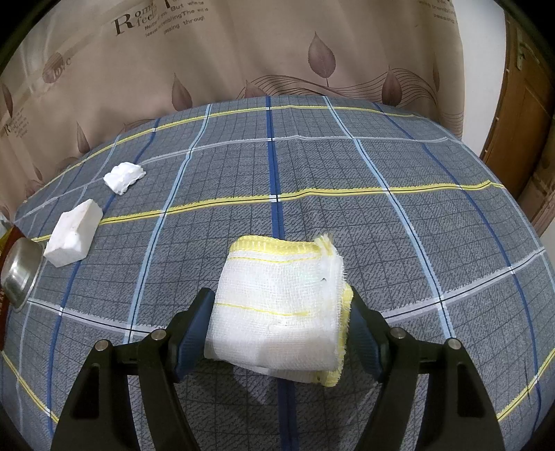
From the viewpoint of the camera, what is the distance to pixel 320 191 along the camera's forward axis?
0.163 meters

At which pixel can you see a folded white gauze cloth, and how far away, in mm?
(281,298), 86 mm

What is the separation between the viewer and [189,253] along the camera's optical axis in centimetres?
13.7

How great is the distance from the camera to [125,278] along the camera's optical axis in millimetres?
127

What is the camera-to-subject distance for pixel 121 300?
116 millimetres

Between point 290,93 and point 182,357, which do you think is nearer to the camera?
point 182,357

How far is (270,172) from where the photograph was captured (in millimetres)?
184

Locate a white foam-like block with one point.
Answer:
(73, 236)

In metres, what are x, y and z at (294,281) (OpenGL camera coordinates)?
(0.008, -0.020, -0.089)

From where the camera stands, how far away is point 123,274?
13.0 cm

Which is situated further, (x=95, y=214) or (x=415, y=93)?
(x=415, y=93)

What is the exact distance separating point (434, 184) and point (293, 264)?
169 mm

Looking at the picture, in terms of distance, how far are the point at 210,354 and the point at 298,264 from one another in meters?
0.057

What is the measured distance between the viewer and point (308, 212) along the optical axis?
0.150 meters

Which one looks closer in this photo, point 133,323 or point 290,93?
point 133,323

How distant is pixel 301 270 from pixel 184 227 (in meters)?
0.103

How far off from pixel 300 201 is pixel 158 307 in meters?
0.122

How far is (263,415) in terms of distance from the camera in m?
0.073

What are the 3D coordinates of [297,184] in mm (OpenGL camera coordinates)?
(17, 41, -170)
